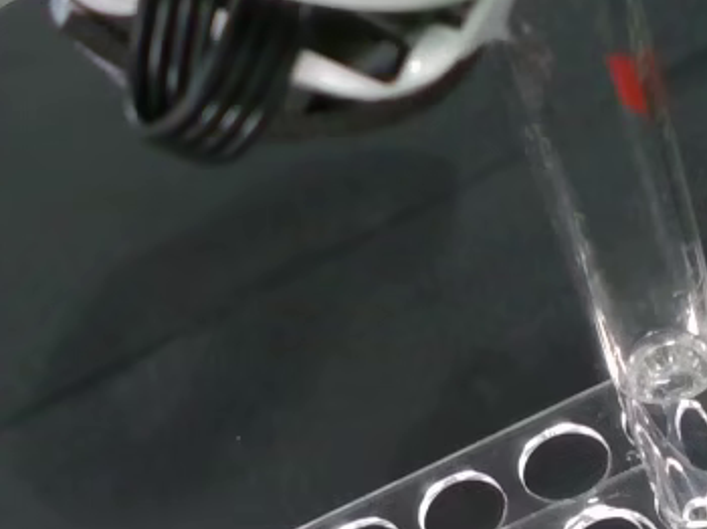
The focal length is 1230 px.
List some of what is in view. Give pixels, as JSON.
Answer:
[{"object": "clear test tube", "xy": [643, 271]}]

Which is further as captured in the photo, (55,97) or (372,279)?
(55,97)

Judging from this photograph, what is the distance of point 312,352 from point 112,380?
0.267 feet

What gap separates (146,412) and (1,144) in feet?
0.734

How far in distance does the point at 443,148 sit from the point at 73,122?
0.205 m

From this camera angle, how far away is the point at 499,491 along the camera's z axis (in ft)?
0.874

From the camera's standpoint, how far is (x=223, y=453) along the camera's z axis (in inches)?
15.84

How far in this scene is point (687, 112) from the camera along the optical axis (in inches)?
16.89

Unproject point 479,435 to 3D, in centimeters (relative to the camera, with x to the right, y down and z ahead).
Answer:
(3.8, 5.1, 36.9)

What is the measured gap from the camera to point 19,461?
1.435 ft

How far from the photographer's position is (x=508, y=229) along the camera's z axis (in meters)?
0.424

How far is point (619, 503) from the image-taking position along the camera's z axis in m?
0.258

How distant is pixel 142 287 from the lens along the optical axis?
1.569ft

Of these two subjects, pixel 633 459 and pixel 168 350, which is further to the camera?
pixel 168 350

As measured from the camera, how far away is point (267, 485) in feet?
1.267

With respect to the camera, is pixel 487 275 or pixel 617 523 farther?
pixel 487 275

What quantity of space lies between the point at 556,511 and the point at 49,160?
374 millimetres

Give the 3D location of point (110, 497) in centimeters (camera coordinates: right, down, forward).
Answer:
(-8.2, 7.9, 40.8)
